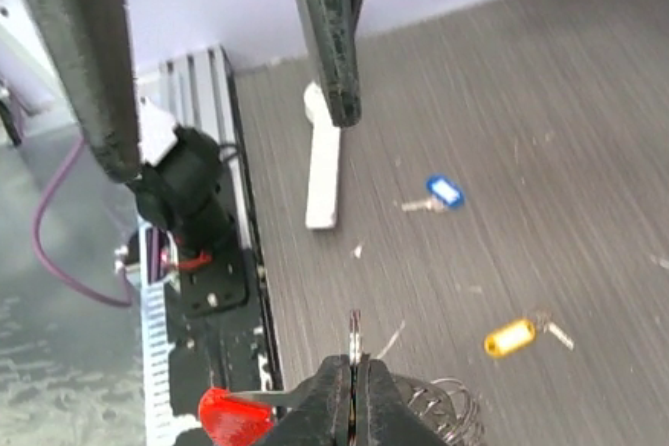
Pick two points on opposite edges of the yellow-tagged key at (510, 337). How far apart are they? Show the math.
True span ≈ 4.9 cm
Edge pixels: (485, 350), (533, 326)
Span in pixels = √((533 - 485)² + (350 - 326)²) = 54 px
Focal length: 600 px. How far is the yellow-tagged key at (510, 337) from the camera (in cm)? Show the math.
Distance = focal length · true span / span in pixels = 600 · 4.9 / 54 = 54.4 cm
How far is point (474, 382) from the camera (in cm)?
53.5
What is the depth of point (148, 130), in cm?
51.4
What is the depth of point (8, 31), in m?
0.42
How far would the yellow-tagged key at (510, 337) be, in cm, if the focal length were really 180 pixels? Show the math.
Distance = focal length · true span / span in pixels = 180 · 4.9 / 54 = 16.3 cm
